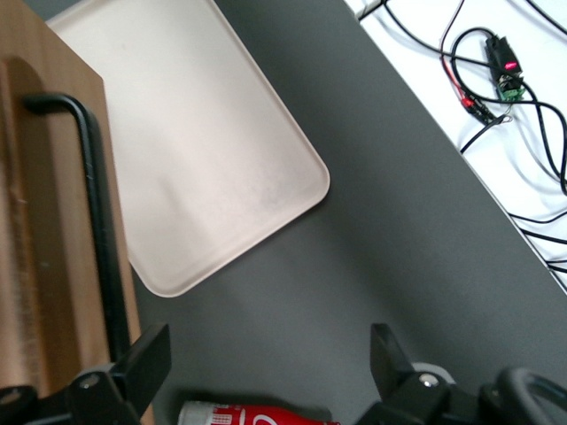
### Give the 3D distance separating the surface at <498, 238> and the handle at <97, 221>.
0.467 m.

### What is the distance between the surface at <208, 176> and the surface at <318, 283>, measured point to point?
0.198 m.

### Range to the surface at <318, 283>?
0.440 m.

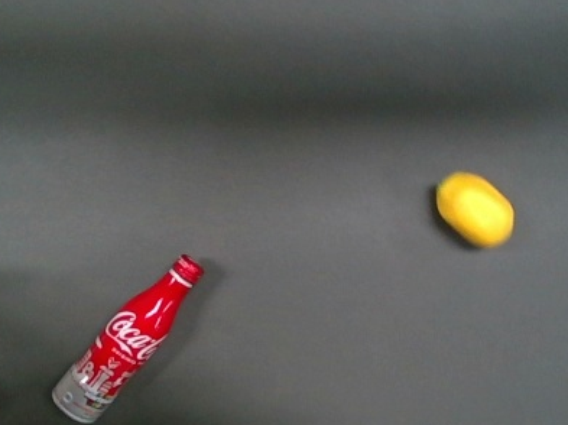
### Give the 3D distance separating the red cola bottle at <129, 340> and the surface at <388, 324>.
0.258 m.

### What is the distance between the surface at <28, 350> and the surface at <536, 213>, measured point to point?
0.547 m.

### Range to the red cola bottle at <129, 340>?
0.521 m.

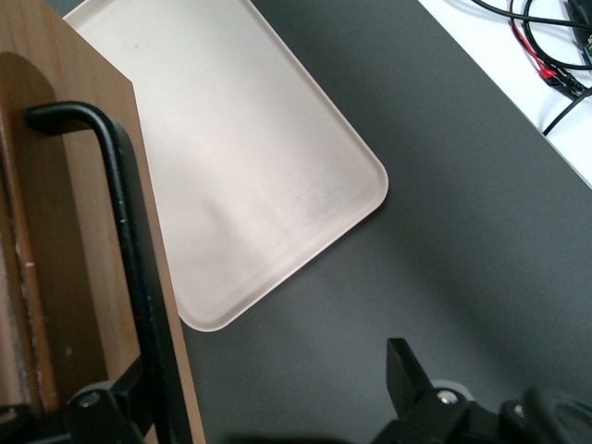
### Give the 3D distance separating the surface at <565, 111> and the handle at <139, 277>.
0.459 m.

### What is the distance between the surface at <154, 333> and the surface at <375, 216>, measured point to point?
0.308 m.

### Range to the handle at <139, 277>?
0.115 m.

